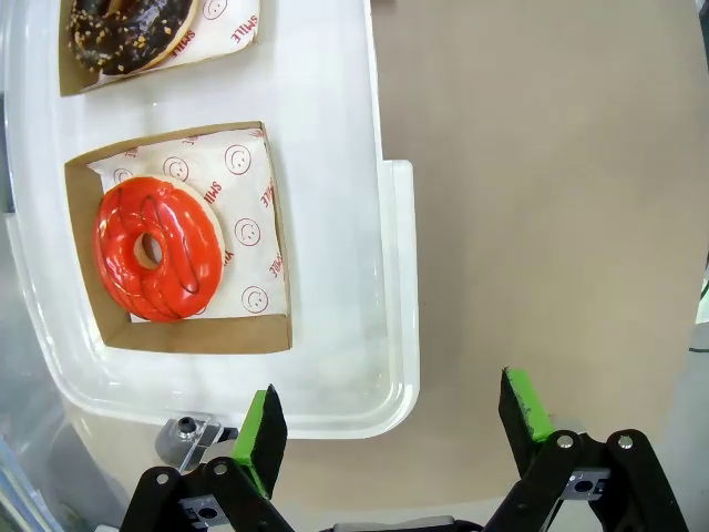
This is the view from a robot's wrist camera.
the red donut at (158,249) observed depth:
9.0 inches.
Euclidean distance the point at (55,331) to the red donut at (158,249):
6.0 inches.
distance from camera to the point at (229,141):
8.6 inches.
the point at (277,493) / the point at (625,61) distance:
17.4 inches.
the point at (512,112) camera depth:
8.5 inches.
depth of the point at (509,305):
10.0 inches.
